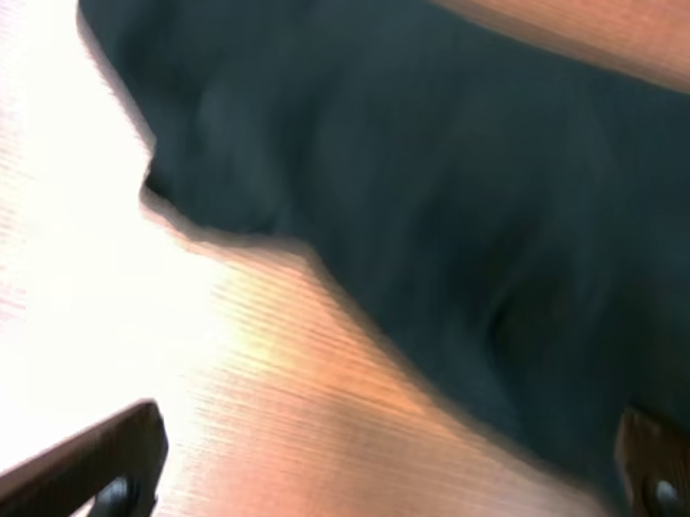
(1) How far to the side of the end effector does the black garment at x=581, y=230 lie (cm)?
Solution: 7.3 centimetres right.
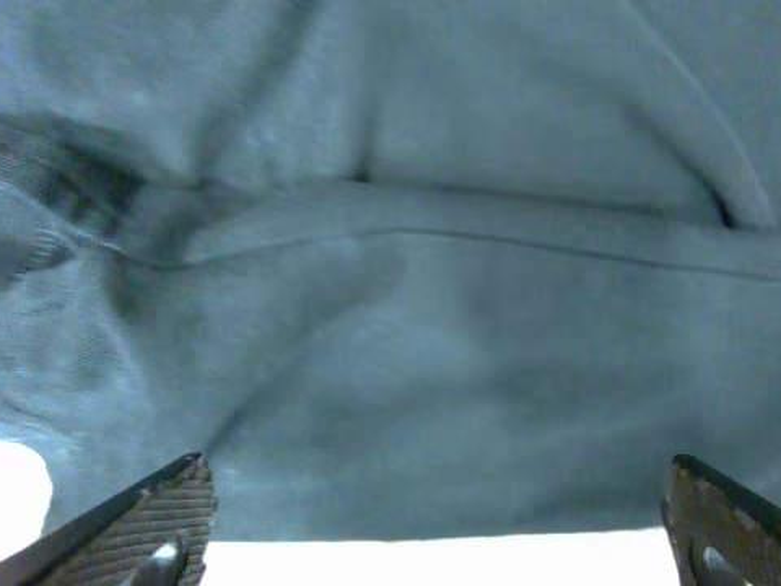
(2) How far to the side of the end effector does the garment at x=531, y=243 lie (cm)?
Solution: 2.8 centimetres right.
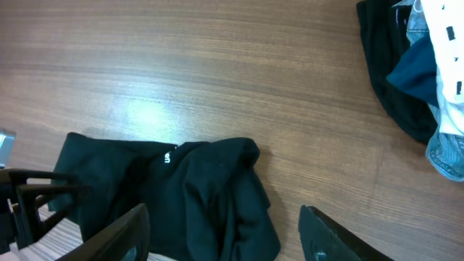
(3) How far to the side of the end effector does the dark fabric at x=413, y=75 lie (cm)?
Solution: 21.7 centimetres right.
